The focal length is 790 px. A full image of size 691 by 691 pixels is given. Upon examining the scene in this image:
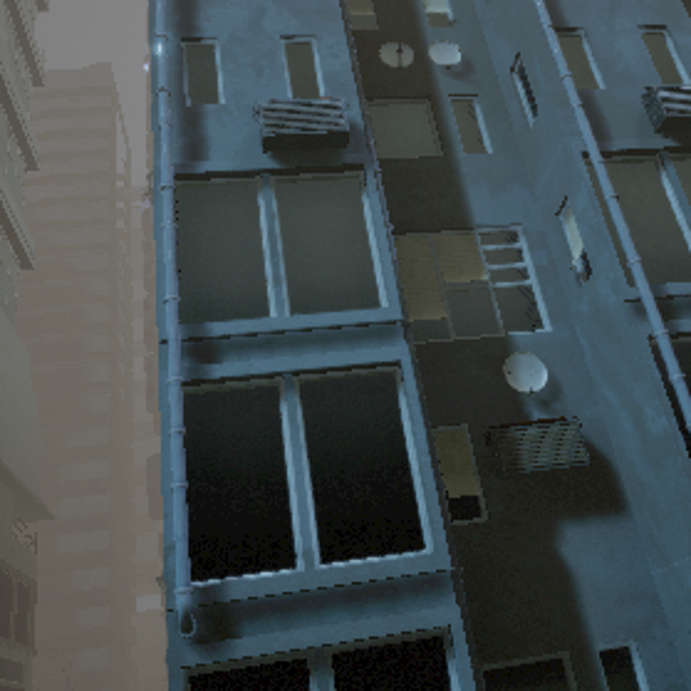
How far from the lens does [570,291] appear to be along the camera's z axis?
11976 mm

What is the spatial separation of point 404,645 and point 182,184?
6.39 meters

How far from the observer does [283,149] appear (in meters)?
11.0

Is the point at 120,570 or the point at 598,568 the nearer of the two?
the point at 598,568

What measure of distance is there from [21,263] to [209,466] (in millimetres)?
33235

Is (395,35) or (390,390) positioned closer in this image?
(390,390)

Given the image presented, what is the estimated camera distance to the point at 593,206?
11.0m

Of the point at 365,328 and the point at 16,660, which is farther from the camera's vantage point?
the point at 16,660

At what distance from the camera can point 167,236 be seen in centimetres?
983

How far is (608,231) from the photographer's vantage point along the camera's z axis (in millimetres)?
10808

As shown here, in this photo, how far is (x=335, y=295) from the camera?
33.7 feet

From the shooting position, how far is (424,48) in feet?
46.4

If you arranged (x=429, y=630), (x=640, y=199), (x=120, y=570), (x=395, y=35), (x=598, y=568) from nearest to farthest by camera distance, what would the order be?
(x=429, y=630) < (x=598, y=568) < (x=640, y=199) < (x=395, y=35) < (x=120, y=570)

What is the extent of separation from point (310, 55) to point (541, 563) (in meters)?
8.07

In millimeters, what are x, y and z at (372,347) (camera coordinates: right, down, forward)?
(354, -17, 9859)

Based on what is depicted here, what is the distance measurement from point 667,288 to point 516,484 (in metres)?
3.32

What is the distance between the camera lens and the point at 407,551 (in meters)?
9.03

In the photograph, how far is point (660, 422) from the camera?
988cm

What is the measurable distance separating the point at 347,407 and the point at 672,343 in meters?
4.40

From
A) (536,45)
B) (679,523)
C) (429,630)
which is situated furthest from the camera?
(536,45)

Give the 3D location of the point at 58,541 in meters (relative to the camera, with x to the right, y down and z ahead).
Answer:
(-23.70, 15.81, 68.13)

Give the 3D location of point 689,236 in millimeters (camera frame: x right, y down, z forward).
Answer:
(4937, -1601, 11120)

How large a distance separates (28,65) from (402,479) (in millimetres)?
41417
